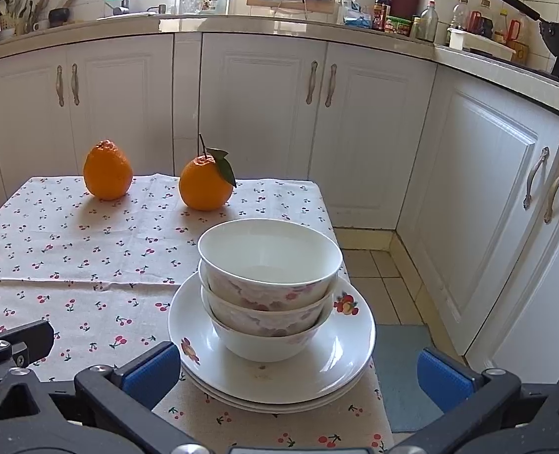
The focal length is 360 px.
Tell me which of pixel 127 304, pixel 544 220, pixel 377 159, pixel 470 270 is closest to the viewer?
pixel 127 304

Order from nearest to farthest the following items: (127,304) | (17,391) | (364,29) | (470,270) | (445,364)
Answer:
(17,391), (445,364), (127,304), (470,270), (364,29)

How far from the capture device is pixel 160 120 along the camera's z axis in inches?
44.12

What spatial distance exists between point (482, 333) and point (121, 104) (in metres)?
1.249

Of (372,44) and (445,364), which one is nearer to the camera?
(445,364)

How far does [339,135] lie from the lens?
46.87 inches

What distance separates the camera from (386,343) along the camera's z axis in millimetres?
1026

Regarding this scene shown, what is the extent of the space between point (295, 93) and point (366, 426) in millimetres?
1025

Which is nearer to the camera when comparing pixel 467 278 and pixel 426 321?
pixel 467 278

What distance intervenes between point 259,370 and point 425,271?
983 millimetres

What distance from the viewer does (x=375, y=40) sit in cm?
98.3

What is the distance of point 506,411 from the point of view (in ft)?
0.228

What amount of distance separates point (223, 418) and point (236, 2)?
149.5 centimetres

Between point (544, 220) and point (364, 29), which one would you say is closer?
point (544, 220)

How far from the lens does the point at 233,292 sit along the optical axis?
244 millimetres

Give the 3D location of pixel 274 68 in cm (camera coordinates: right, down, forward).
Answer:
(-2.0, -48.8, 105.9)

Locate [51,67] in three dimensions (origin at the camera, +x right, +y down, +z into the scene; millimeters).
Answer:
(-752, -543, 968)

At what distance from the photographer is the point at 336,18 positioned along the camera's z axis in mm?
1334

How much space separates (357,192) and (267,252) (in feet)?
3.425

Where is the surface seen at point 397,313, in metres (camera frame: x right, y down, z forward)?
(0.389, 0.281, 1.147)

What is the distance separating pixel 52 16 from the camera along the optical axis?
47.02 inches

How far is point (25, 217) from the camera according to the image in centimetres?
48.8

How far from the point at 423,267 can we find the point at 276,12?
44.08 inches
